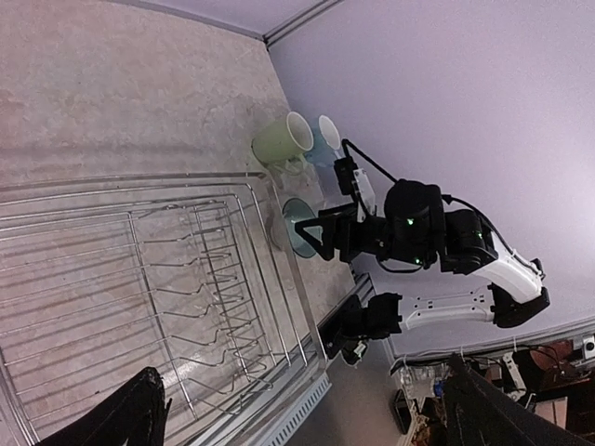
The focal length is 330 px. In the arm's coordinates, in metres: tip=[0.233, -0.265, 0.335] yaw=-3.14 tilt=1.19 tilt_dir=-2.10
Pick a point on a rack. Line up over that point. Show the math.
Rack: at (131, 273)
Where the gripper would land: (66, 359)
Error right in the image ≈ 0.068 m
Error up in the image ≈ 0.120 m
Image right, in the arm's axes = (cos(yaw), sin(yaw)) = (cos(-3.14), sin(-3.14)) = (-1.000, -0.002)
Image up, in the arm's axes = (-sin(yaw), cos(yaw)) = (0.002, -1.000)
Move = error right × image right + error up × image up = 0.068 × (-1.000, -0.002) + 0.120 × (0.002, -1.000) = (-0.068, -0.120) m
Goal = tip + move = (0.233, -0.265) + (-0.068, -0.120) = (0.165, -0.385) m
Length of the move = √((-0.068)² + (-0.120)²) = 0.138 m
Lined up to begin with (within 0.02 m)? 0.138 ≥ 0.02, so no
